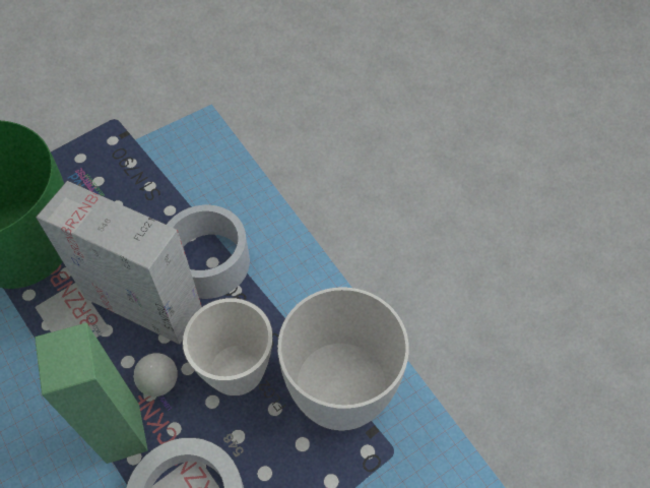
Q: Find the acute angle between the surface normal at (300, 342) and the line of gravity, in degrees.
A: 81 degrees
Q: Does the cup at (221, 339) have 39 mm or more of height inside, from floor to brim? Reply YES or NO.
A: YES
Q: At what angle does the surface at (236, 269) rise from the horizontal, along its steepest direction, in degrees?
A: 89 degrees
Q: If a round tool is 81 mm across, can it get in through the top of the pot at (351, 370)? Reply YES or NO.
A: YES
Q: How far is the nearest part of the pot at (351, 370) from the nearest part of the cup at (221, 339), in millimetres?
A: 9 mm
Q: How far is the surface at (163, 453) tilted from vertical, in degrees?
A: 89 degrees
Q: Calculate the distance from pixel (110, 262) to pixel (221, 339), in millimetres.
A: 149 mm
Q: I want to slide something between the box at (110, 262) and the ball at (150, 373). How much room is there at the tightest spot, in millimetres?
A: 24 mm
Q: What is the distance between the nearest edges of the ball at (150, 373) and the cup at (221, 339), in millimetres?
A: 23 mm
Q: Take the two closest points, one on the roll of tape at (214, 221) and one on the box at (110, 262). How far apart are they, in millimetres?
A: 8 mm
